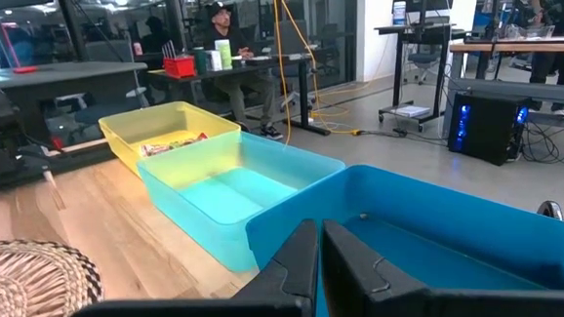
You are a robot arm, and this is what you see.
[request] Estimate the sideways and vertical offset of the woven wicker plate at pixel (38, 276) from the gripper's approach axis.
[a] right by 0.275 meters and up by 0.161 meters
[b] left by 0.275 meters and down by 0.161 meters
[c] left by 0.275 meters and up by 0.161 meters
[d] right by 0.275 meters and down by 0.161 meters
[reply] [b] left by 0.275 meters and down by 0.161 meters
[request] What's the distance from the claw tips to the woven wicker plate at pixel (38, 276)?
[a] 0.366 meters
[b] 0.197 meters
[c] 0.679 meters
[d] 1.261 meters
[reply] [a] 0.366 meters
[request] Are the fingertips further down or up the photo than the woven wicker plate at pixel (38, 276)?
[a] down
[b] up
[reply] [b] up
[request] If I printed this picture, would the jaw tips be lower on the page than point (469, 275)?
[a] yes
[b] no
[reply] [b] no
